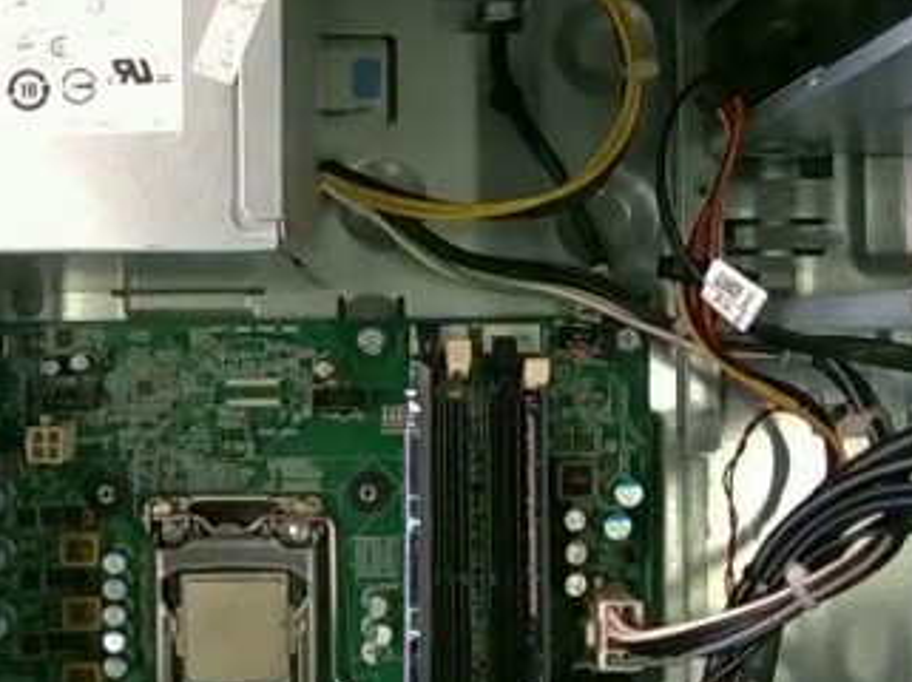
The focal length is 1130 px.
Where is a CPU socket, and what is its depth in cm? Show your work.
Location: (234, 555)
Endpoints: (157, 615), (316, 615)
Size in pixels = 316 - 157 = 159 px
True size ≈ 4.4 cm
Depth = focal length × true size / size in pixels = 1130 × 4.4 / 159 = 31.3 cm
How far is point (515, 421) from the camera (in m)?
0.313
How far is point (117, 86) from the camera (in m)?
0.181
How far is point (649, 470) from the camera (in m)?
0.319
